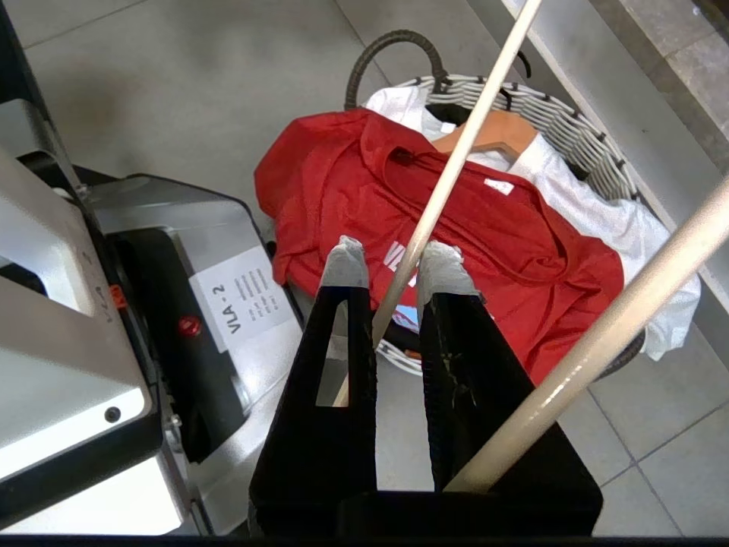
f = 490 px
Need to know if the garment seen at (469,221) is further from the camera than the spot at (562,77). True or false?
false
